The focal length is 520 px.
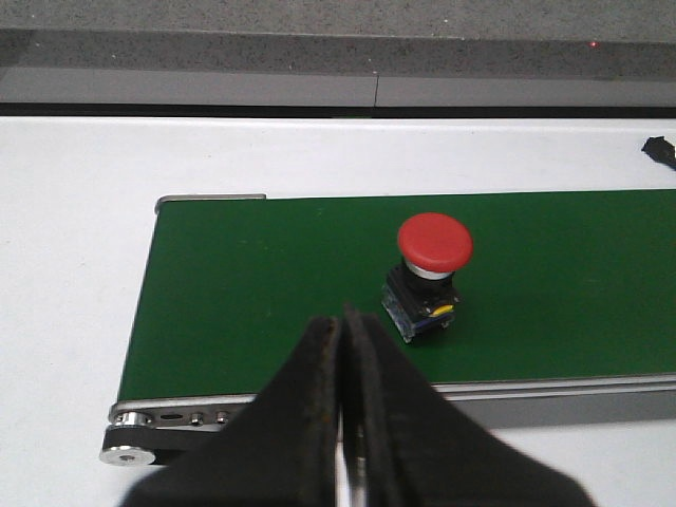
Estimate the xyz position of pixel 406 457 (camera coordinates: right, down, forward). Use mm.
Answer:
(8, 28, 64)

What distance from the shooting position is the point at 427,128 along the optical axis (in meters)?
0.556

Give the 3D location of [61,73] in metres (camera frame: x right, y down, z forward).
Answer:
(-0.273, -0.154, 0.515)

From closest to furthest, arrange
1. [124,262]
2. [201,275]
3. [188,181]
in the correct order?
[201,275] → [124,262] → [188,181]

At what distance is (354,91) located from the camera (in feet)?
1.788

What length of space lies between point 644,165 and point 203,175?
44.1cm

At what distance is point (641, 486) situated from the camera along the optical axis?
32.7 cm

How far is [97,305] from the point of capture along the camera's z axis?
0.396m

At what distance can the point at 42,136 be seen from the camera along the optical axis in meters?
0.521

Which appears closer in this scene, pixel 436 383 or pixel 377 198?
pixel 436 383

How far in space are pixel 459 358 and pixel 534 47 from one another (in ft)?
1.121

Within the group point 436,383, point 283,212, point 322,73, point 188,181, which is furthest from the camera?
point 322,73

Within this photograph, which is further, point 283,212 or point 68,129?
point 68,129

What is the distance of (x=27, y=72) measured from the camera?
20.18 inches

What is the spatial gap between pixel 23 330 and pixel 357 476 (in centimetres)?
36.1

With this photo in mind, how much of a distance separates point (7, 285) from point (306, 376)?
40.4cm

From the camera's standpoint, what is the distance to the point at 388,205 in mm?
384

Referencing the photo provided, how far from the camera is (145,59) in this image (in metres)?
0.502

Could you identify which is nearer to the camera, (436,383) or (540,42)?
(436,383)

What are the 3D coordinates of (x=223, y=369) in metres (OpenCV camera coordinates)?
(-0.065, 0.079, 0.294)

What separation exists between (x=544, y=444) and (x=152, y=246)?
29.1cm

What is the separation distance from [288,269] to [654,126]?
464mm

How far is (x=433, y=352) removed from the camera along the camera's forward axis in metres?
0.305
